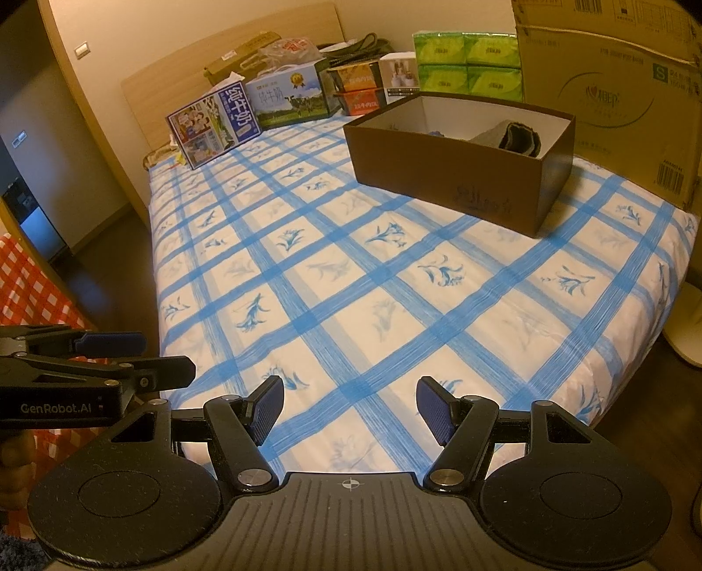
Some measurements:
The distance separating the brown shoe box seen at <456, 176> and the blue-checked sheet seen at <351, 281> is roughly 211 millimeters.
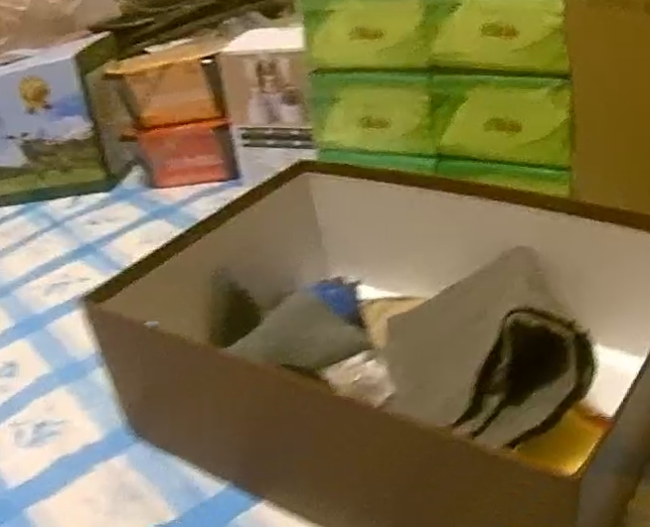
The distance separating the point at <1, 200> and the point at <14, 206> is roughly 27 millimeters.
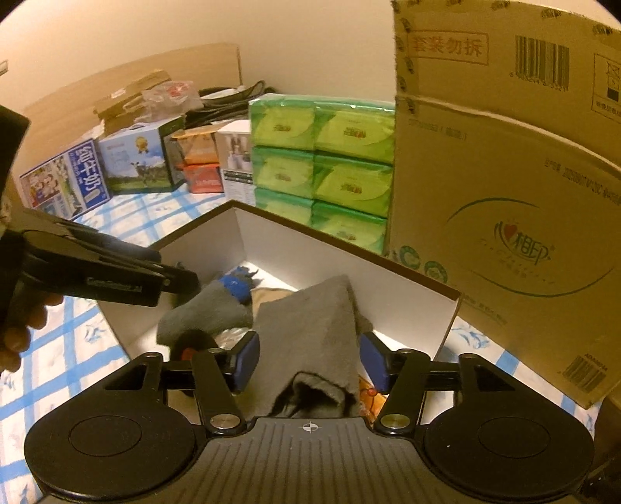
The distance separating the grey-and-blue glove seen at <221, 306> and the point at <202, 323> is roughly 35 millimeters.
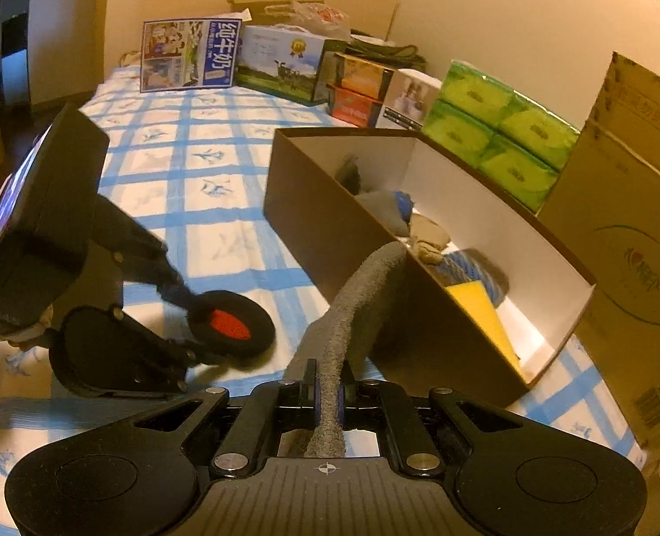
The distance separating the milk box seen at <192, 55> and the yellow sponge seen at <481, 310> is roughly 936 millimeters.
